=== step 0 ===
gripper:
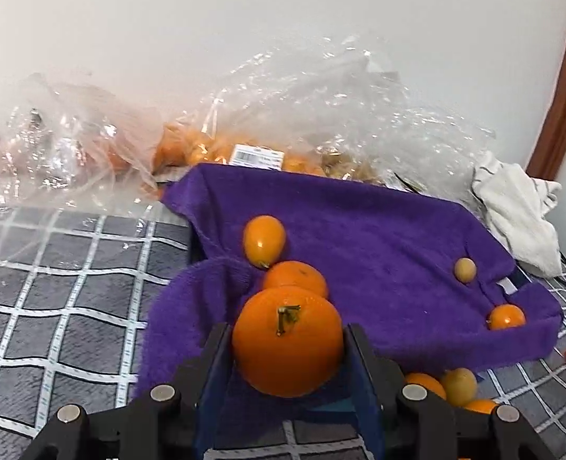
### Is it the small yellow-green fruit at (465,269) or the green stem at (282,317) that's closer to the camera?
The green stem.

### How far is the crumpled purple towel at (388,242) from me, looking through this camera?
0.313 m.

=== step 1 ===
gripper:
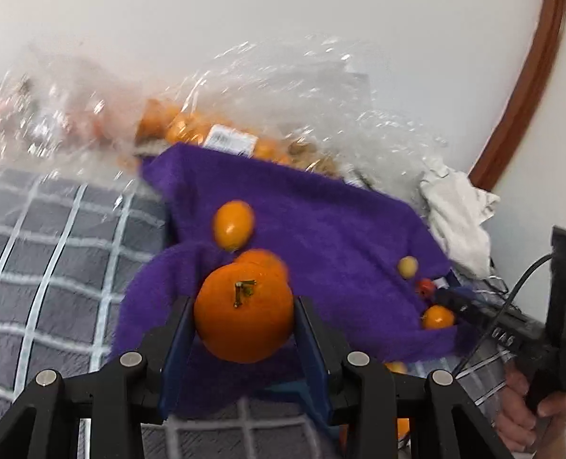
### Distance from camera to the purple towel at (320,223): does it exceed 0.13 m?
Yes.

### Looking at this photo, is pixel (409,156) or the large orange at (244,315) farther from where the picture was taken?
Pixel (409,156).

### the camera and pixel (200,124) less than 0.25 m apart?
No.

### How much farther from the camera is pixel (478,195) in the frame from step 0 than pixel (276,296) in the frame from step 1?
0.350 m.

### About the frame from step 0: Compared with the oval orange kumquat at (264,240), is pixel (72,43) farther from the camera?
Yes.

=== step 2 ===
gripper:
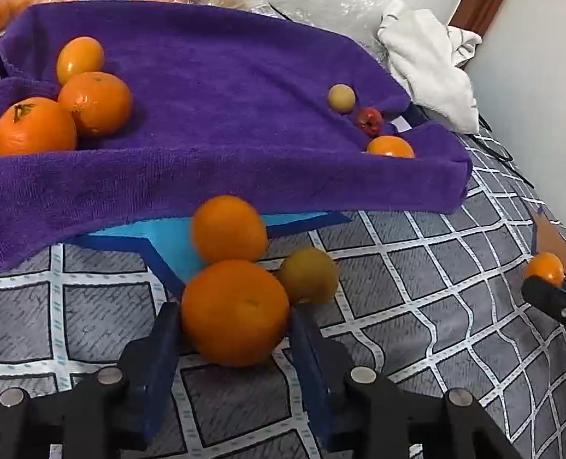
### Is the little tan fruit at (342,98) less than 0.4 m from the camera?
Yes.

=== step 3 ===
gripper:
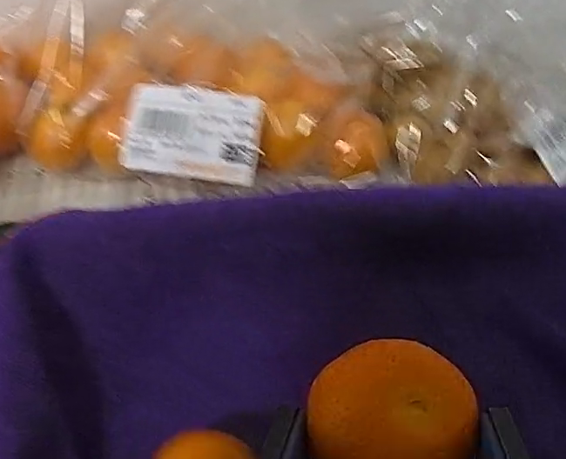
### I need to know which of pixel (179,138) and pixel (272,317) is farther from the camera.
Pixel (179,138).

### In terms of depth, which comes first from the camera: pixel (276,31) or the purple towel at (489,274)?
The purple towel at (489,274).

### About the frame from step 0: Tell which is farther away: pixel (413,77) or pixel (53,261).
Pixel (413,77).

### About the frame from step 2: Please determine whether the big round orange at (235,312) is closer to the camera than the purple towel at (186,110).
Yes.

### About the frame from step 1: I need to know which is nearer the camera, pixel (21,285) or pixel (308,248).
Pixel (21,285).

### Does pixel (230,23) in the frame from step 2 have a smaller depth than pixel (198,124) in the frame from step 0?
Yes.

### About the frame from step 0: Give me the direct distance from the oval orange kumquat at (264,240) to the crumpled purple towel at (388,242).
0.145 m.

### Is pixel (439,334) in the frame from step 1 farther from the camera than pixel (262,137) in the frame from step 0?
No.

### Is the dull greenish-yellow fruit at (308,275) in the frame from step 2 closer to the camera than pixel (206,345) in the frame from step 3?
Yes.

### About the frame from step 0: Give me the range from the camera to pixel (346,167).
0.396 m.

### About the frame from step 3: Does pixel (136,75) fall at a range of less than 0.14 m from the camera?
No.

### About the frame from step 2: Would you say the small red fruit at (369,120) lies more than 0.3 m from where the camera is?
No.

